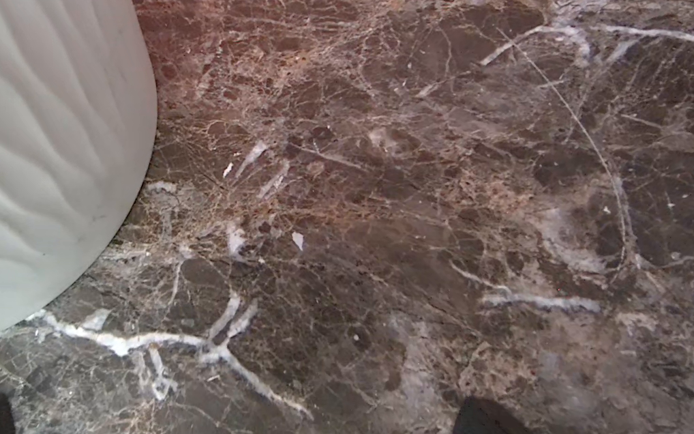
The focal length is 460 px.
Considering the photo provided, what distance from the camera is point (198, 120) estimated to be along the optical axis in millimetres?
236

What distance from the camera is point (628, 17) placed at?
0.286 meters

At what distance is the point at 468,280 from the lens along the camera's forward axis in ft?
0.761

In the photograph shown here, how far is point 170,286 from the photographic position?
21.0 cm

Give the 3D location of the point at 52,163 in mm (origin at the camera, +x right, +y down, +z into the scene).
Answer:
(-98, -16, 134)

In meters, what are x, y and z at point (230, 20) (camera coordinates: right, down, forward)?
(-0.069, -0.110, 0.257)

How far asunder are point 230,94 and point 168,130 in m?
0.039

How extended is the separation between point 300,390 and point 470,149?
13.7 cm

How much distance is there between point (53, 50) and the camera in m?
0.113

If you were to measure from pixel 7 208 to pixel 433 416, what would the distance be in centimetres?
18.0

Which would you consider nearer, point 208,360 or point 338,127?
point 208,360

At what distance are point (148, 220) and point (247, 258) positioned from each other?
2.14 inches

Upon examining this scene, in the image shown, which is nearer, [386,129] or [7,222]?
[7,222]

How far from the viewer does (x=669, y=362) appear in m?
0.233

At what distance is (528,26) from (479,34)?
2.7cm

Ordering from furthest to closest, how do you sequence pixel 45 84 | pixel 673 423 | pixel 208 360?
pixel 673 423, pixel 208 360, pixel 45 84

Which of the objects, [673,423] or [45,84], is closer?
[45,84]

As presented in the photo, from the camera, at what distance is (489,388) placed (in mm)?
220

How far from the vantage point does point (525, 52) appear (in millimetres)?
272

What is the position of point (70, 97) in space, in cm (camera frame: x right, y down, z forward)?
(-8.9, -3.6, 12.9)

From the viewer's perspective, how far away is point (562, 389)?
0.734 ft

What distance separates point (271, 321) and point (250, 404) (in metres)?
0.033

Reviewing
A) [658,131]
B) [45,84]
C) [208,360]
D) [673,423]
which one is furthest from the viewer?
[658,131]
